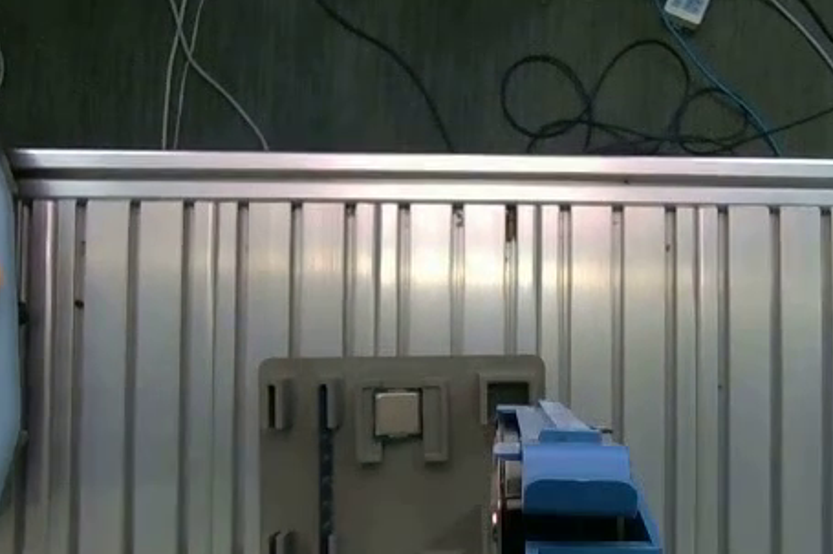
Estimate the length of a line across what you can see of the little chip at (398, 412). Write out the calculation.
Real span ≈ 3.3 cm
Endpoints: (398, 392), (398, 437)
Apparent span = 437 - 392 = 45 px
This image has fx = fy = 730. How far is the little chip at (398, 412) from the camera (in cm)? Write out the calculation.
Distance from the camera = focal length × real span / apparent span = 730 × 3.3 / 45 = 53.5 cm
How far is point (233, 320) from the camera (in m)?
0.54
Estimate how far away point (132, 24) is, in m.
1.40
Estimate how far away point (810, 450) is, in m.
0.55
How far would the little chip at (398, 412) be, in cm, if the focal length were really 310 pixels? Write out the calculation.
Distance from the camera = focal length × real span / apparent span = 310 × 3.3 / 45 = 22.7 cm
